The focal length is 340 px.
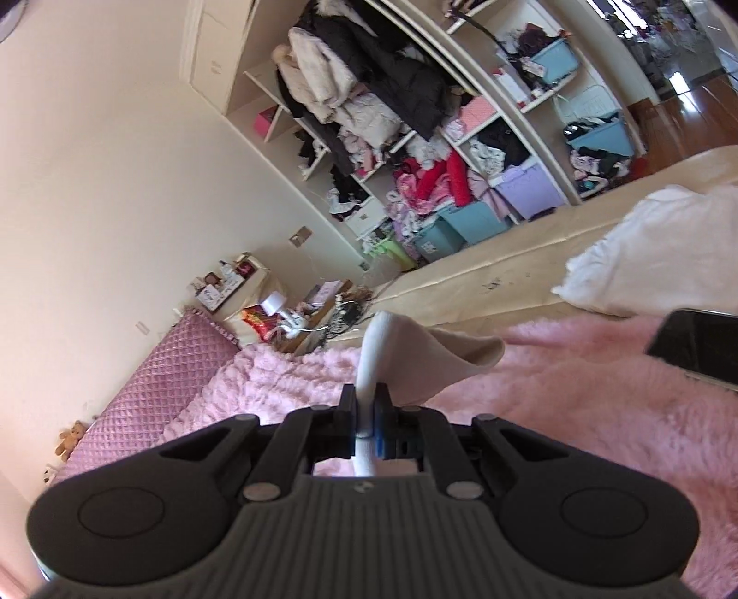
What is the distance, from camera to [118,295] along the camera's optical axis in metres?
1.827

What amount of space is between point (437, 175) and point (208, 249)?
1.510 meters

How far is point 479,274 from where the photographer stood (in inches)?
27.39

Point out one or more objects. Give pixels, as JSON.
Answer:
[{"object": "lifted cuff", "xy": [376, 364]}, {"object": "dark phone", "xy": [701, 345]}]

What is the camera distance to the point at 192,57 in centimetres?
187.2

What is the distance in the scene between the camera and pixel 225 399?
1.375 meters

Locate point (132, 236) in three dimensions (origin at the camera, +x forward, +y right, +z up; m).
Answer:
(1.884, -1.553, 0.504)

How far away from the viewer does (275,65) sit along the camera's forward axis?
6.203ft

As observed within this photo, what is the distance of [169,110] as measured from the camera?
204.4 cm

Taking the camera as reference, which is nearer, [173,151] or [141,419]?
[141,419]

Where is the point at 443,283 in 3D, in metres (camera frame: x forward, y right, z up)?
(0.815, 0.186, 0.068)

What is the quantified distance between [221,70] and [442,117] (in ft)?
5.562

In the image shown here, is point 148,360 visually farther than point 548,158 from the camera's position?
Yes

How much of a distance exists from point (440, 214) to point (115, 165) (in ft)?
7.401

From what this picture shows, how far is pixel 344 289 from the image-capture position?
139.5cm

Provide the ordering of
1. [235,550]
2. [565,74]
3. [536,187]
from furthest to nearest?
1. [536,187]
2. [565,74]
3. [235,550]

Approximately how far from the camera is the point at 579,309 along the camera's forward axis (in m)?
0.367

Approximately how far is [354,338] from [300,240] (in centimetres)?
163.3
